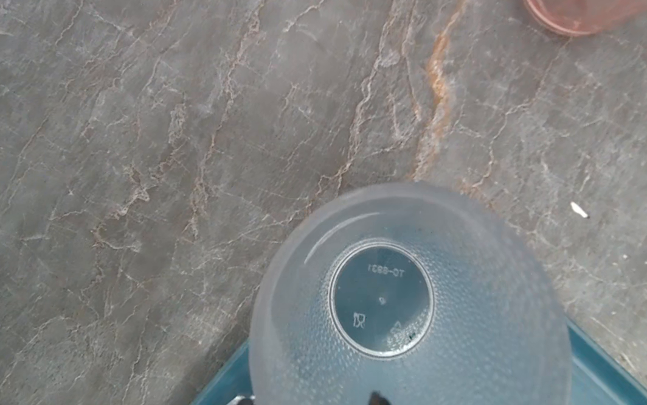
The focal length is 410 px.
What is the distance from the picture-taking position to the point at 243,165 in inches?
8.29

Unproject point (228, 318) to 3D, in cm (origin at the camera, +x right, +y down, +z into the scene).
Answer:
(-4.8, 5.4, 20.8)

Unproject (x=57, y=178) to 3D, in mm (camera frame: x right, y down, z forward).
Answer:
(-145, -13, 219)

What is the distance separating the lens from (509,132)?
7.89 inches

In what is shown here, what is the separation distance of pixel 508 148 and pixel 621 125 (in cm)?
5.3

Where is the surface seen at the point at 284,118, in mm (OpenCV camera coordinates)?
(-20, -41, 210)

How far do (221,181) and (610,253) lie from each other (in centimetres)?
19.0

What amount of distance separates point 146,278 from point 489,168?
7.12 inches

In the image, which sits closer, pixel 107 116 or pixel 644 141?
pixel 644 141

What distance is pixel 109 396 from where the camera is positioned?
0.694 feet

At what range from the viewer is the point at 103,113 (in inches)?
8.58

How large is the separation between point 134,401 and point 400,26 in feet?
0.735

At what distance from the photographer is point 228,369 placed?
0.647ft

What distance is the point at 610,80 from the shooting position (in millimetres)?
198

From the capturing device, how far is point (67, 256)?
0.216 m

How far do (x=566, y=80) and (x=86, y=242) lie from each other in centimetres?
25.6

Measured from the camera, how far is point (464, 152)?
0.662ft

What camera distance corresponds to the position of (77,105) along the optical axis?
21.9cm

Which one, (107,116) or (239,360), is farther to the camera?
(107,116)

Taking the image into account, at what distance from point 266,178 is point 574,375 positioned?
16.6 centimetres
